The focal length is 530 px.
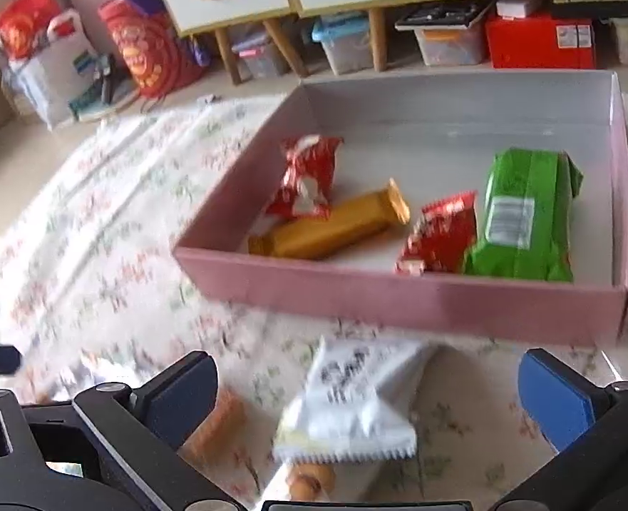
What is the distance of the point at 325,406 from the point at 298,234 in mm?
138

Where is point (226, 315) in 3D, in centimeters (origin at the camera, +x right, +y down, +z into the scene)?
(-5.4, 3.7, 32.4)

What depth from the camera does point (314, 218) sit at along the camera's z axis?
339 mm

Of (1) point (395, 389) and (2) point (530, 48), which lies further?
(2) point (530, 48)

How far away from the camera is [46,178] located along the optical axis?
1.52 m

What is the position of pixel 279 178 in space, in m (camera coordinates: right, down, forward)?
(-0.027, -0.057, 0.399)

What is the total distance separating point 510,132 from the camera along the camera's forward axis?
0.36 m

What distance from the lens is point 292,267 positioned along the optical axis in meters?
0.27

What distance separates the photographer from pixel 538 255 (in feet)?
0.75

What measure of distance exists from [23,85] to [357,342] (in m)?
1.93

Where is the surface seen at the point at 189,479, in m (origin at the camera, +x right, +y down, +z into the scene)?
(-0.017, 0.030, 0.067)

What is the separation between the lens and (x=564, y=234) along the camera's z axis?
23.8 cm

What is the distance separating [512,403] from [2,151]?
2246 millimetres

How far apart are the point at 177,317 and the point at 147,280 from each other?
56mm

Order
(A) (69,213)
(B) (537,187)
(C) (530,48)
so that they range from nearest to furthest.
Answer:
1. (B) (537,187)
2. (A) (69,213)
3. (C) (530,48)

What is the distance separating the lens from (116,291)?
0.38 meters

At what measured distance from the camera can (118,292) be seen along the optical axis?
14.86 inches

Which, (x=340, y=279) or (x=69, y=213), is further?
(x=69, y=213)

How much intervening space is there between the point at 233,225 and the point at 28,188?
4.816 ft

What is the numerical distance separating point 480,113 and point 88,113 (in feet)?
5.49

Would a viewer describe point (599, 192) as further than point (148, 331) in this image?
No

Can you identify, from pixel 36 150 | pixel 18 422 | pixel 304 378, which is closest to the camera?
pixel 18 422

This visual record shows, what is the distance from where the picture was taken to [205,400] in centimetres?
11.9
